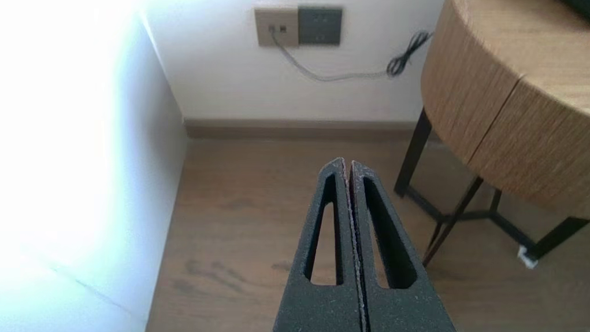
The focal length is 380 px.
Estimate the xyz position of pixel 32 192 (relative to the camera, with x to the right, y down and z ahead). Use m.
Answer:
(-0.338, 0.035, 0.498)

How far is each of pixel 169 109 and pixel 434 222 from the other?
2.351ft

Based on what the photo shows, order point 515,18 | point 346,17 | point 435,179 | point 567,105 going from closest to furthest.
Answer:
point 567,105 → point 515,18 → point 346,17 → point 435,179

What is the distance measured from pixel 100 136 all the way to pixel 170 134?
31.0cm

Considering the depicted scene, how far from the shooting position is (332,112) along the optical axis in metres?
1.001

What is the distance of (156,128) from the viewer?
87.0 centimetres

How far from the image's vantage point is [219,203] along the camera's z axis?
984 mm

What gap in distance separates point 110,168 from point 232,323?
0.410 m

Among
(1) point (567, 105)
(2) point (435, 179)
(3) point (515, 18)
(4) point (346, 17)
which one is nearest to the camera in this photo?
(1) point (567, 105)

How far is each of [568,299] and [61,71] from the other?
106.7 centimetres

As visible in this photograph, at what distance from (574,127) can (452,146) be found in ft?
0.550

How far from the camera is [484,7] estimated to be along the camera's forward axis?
0.440m

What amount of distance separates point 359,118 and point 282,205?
31.5 centimetres

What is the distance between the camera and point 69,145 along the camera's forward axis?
571 millimetres

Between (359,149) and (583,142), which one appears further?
(359,149)

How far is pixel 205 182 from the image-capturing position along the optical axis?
102.3 cm

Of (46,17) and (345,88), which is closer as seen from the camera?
(46,17)

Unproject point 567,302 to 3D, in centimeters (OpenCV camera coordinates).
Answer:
(61.1, 30.6, 78.3)

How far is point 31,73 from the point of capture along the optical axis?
1.629 ft

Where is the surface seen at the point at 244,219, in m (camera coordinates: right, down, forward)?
(-0.128, 0.136, 0.953)

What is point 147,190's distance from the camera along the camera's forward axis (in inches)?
32.50

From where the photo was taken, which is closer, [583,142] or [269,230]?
[583,142]

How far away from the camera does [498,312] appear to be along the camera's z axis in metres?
0.782
